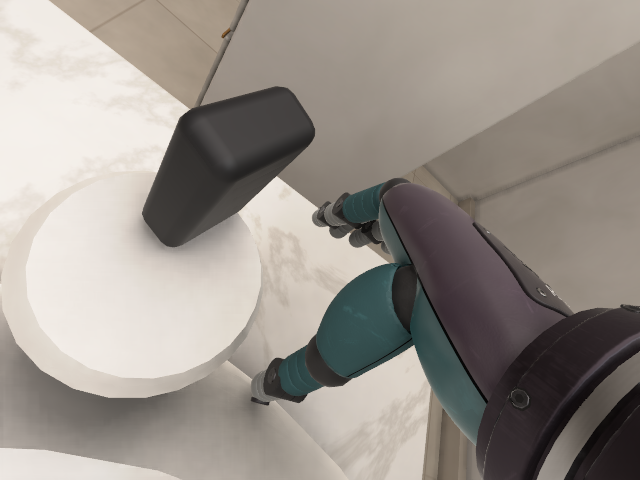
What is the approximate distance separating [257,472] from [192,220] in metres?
0.122

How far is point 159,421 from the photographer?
0.391 feet

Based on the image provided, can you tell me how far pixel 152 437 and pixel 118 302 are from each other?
67mm

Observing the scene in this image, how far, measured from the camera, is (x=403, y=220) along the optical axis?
112 millimetres

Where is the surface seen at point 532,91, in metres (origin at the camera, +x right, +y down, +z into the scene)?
(0.350, -0.244, 0.502)

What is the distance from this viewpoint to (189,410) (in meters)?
0.132

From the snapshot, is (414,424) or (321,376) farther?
(414,424)

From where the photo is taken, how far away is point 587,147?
1.727 meters

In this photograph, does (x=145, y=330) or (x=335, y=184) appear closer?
(x=145, y=330)

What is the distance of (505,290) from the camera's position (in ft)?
0.256

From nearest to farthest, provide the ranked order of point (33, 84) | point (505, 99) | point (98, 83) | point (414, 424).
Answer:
1. point (33, 84)
2. point (98, 83)
3. point (414, 424)
4. point (505, 99)

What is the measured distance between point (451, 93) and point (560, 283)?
1.421 meters

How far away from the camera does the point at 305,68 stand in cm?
58.6

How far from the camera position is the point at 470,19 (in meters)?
0.452

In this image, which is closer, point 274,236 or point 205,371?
point 205,371

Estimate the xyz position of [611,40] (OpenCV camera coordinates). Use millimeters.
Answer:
(405, -277, 424)

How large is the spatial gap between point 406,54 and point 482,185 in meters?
1.907

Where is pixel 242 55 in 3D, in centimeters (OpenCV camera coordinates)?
(-15.3, -36.5, 60.4)

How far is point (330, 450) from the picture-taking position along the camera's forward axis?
0.963 feet

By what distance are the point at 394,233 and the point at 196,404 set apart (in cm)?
11.5

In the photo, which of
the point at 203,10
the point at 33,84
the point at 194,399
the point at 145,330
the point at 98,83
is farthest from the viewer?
the point at 203,10

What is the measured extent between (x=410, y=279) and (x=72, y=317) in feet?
0.297

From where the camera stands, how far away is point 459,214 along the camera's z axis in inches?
4.33
